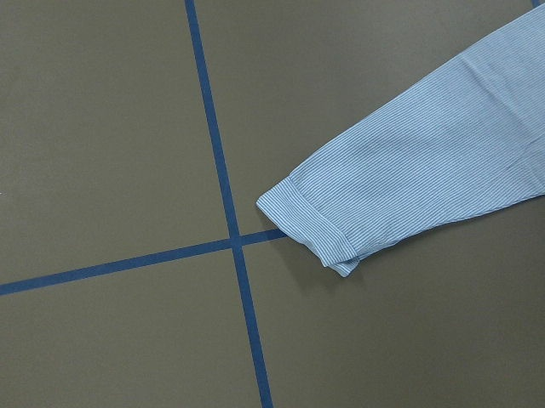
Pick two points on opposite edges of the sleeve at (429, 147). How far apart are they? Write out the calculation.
Real size ~ 14.9 cm
Opposite edges: (396, 98), (475, 216)
Size in the image = sqrt((475 - 396)**2 + (216 - 98)**2) = 142 px
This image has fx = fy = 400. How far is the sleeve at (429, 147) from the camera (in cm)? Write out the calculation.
Distance = focal length * real size / size in the image = 400 * 14.9 / 142 = 42.0 cm
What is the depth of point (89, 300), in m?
0.370
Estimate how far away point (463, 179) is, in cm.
41.4
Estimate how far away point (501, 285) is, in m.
0.394
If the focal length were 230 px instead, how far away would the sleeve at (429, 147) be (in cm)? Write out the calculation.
Distance = focal length * real size / size in the image = 230 * 14.9 / 142 = 24.1 cm
